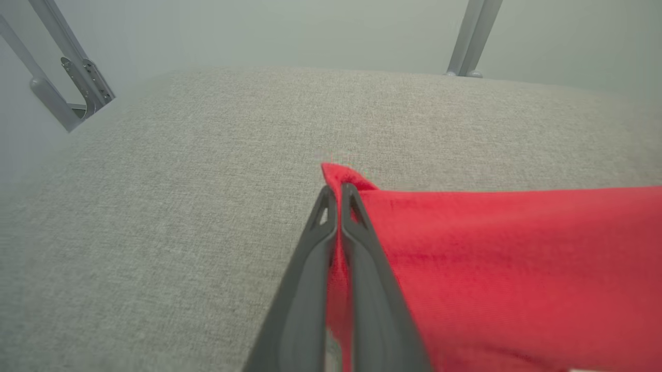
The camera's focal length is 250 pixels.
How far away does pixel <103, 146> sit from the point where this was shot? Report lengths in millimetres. It's 225 mm away.
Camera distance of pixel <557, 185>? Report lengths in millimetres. Pixel <557, 185> sits about 178 mm away.
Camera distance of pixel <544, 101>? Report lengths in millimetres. Somewhere near 265 mm.
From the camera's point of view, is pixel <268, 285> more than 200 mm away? No.
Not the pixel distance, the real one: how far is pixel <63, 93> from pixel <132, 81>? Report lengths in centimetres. Looks like 18.6 cm.
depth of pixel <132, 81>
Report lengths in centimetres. Roughly 71.8 cm.
